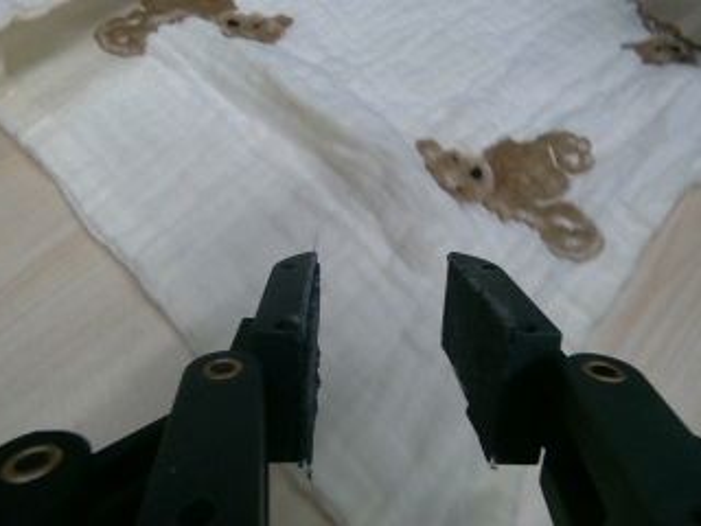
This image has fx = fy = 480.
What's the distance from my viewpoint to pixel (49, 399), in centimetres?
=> The distance from the camera to pixel (49, 399) is 13.3cm.
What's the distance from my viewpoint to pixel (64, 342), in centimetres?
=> The distance from the camera to pixel (64, 342) is 14.0cm.
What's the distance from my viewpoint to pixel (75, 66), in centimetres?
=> The distance from the camera to pixel (75, 66) is 18.8cm.
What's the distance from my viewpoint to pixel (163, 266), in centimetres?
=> The distance from the camera to pixel (163, 266) is 15.6cm.
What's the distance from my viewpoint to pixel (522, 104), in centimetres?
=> The distance from the camera to pixel (522, 104) is 21.7cm.
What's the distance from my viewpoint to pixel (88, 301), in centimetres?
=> The distance from the camera to pixel (88, 301) is 14.7cm.
